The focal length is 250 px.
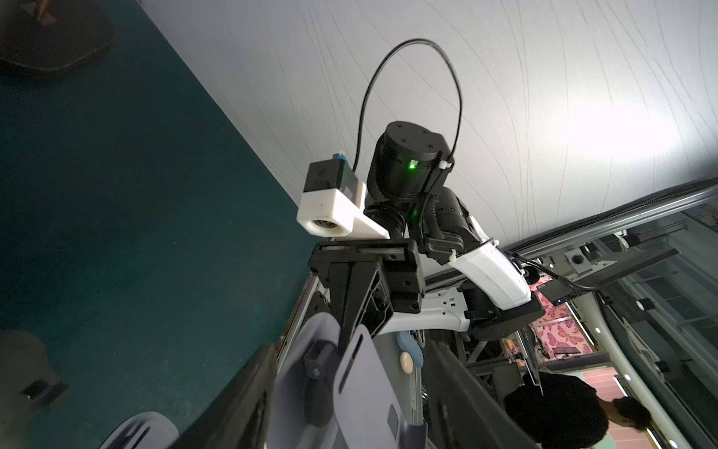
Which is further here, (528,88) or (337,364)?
(528,88)

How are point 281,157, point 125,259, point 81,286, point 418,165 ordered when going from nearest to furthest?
1. point 418,165
2. point 81,286
3. point 125,259
4. point 281,157

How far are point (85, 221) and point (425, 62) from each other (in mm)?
628

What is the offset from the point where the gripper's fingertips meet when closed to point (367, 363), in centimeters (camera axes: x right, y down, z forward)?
(0.7, 3.2, 5.5)

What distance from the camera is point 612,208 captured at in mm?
617

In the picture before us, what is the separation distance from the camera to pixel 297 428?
0.128 meters

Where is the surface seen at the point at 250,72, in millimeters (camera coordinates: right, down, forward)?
(-253, -327, 612)

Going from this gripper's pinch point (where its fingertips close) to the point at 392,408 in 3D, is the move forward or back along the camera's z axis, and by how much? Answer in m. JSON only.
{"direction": "forward", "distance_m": 0.065}

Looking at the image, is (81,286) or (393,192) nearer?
(393,192)

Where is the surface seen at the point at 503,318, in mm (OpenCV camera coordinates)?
(237, 152, 400)

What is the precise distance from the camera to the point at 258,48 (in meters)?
0.584

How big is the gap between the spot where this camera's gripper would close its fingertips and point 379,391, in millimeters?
77

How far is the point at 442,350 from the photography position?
8.7 cm

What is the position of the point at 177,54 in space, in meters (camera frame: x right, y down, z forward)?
(-0.400, -0.342, 0.568)

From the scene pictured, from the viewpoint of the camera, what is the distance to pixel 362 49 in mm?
549

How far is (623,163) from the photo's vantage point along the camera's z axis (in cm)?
56.5

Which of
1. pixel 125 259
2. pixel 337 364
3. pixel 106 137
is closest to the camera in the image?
pixel 337 364

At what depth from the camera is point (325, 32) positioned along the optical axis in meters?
0.547

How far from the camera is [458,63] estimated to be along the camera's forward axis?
20.94 inches

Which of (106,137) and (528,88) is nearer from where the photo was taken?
(106,137)

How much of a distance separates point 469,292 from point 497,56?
0.446 metres

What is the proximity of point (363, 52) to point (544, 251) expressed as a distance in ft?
2.164

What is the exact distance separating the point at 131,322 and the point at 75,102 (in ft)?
1.014

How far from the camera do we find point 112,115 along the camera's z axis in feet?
1.313

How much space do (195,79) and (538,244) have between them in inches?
37.12

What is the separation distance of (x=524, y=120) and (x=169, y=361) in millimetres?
766

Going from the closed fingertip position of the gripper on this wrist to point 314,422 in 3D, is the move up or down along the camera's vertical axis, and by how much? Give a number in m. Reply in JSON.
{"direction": "down", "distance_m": 0.053}
